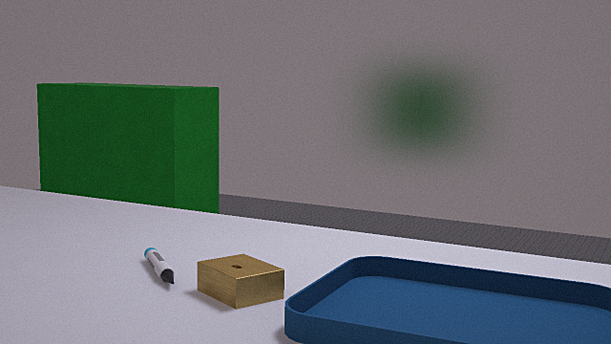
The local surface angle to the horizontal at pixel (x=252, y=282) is 90°.
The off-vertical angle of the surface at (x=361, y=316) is 90°.
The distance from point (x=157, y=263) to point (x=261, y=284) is 13.4 centimetres.
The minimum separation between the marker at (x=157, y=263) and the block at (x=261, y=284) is 2.1 centimetres.
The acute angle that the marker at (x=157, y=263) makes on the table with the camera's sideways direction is 68°.
